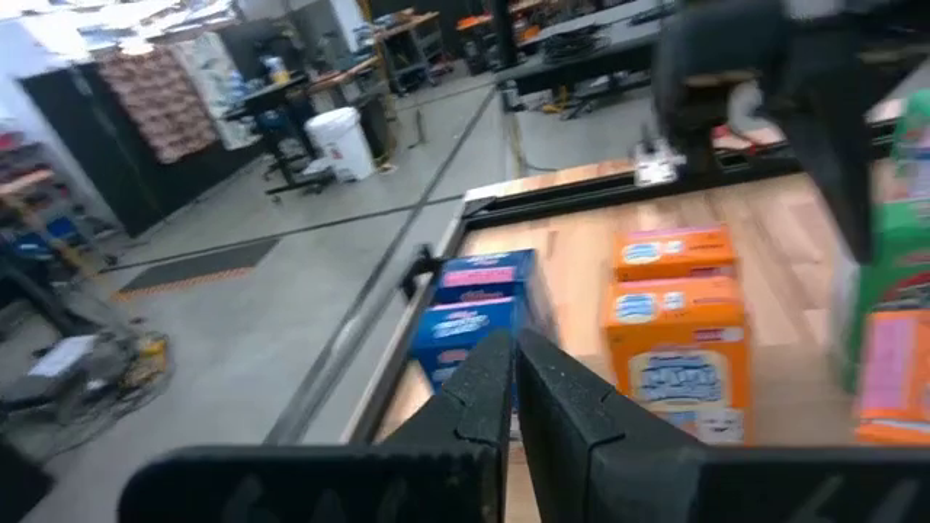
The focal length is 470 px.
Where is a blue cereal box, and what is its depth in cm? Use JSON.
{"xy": [486, 276], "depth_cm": 34.2}
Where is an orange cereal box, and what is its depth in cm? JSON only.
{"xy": [895, 369], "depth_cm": 18.3}
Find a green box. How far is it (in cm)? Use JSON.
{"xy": [882, 285], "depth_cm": 26.3}
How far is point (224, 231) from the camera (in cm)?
419.5
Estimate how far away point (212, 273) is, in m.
3.445
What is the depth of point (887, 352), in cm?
19.1
